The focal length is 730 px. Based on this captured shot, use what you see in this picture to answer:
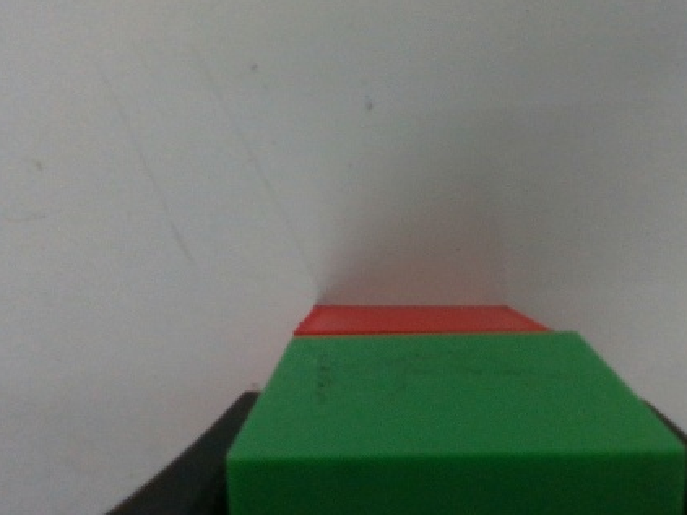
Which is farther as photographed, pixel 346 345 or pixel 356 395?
pixel 346 345

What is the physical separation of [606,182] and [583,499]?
0.362 ft

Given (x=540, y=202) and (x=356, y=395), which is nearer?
(x=356, y=395)

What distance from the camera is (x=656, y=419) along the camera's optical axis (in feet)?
0.33

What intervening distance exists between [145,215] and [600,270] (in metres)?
0.11

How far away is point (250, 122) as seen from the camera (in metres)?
0.18

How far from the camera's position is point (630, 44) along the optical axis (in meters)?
0.18

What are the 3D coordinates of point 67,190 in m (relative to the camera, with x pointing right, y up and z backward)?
(-0.066, 0.016, -0.183)

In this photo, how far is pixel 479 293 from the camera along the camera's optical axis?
182 millimetres

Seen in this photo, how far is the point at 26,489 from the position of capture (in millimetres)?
188

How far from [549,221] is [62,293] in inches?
4.75

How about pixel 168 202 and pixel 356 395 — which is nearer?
pixel 356 395

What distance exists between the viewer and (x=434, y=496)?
0.277ft

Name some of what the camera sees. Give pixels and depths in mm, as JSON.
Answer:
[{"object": "green cube", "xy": [457, 442], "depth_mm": 86}, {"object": "red cube", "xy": [419, 319], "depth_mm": 174}]

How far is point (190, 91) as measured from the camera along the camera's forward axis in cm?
18.1

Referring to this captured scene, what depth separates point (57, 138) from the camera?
0.598ft

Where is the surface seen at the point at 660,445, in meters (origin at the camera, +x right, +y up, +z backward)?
(0.041, -0.025, -0.094)

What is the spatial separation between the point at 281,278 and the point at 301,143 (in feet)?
0.11
